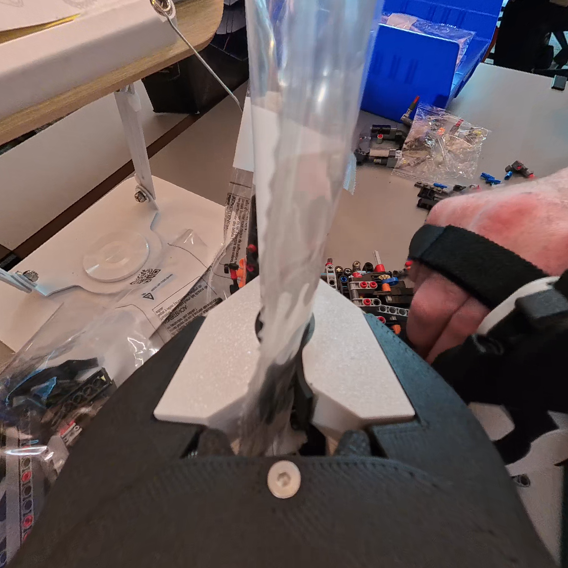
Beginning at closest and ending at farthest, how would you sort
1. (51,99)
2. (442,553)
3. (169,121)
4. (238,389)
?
1. (442,553)
2. (238,389)
3. (51,99)
4. (169,121)

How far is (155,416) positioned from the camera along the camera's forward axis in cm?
6.3

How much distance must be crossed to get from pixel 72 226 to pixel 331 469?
36.2 cm

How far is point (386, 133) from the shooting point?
380mm

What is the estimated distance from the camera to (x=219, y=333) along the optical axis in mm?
87

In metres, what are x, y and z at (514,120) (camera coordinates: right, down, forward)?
(0.346, -0.243, 0.410)

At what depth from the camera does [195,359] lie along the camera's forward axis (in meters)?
0.078

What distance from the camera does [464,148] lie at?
339 mm

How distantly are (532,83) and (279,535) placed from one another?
708 millimetres

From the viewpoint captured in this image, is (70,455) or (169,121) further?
(169,121)

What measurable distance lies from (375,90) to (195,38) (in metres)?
0.307

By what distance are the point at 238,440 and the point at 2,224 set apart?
399 millimetres

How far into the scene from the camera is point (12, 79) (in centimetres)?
12.0

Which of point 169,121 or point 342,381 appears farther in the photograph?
point 169,121

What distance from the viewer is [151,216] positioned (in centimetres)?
30.5

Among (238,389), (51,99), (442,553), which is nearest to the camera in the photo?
(442,553)

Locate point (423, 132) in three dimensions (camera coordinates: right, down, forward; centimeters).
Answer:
(17.4, -18.7, 34.2)

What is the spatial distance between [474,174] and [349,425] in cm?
40.6

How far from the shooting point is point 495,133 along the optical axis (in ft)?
1.295

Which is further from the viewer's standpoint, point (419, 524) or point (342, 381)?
point (342, 381)

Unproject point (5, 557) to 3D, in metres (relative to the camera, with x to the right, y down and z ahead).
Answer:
(-0.168, 0.166, 0.159)

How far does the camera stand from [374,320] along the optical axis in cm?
9.2

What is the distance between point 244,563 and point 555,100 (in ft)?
2.243
